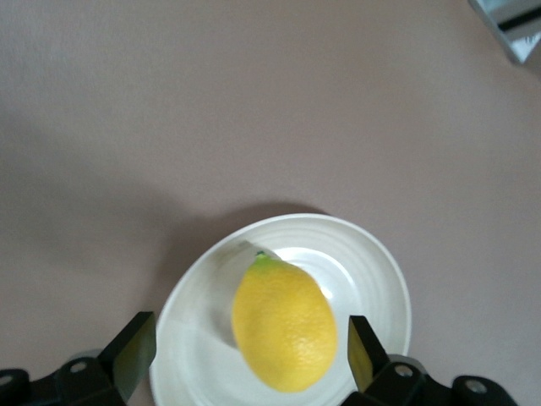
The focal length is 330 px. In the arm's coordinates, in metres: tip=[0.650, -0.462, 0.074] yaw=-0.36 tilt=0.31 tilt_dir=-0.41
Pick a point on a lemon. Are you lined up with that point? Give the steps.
Lemon: at (282, 319)
Going straight down, the gripper lands at: (241, 310)
Error right in the image ≈ 0.019 m
Error up in the image ≈ 0.000 m
Image right, in the arm's axes = (cos(yaw), sin(yaw)) = (cos(-0.36), sin(-0.36)) = (0.936, -0.352)
Image up, in the arm's axes = (-sin(yaw), cos(yaw)) = (0.352, 0.936)
Move = error right × image right + error up × image up = 0.019 × (0.936, -0.352) + 0.000 × (0.352, 0.936) = (0.018, -0.007) m
Goal = tip + move = (0.650, -0.462) + (0.018, -0.007) = (0.668, -0.469) m
Length of the move = √(0.018² + (-0.007)²) = 0.019 m
Lined up (within 0.02 m)? 0.019 < 0.02, so yes
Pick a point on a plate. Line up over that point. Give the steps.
Plate: at (199, 368)
Going straight down, the gripper lands at: (241, 310)
Error right in the image ≈ -0.022 m
Error up in the image ≈ -0.055 m
Image right, in the arm's axes = (cos(yaw), sin(yaw)) = (cos(-0.36), sin(-0.36)) = (0.936, -0.352)
Image up, in the arm's axes = (-sin(yaw), cos(yaw)) = (0.352, 0.936)
Move = error right × image right + error up × image up = -0.022 × (0.936, -0.352) + (-0.055) × (0.352, 0.936) = (-0.040, -0.044) m
Goal = tip + move = (0.650, -0.462) + (-0.040, -0.044) = (0.610, -0.506) m
Length of the move = √((-0.040)² + (-0.044)²) = 0.059 m
Already lined up (within 0.02 m)? 0.059 ≥ 0.02, so no
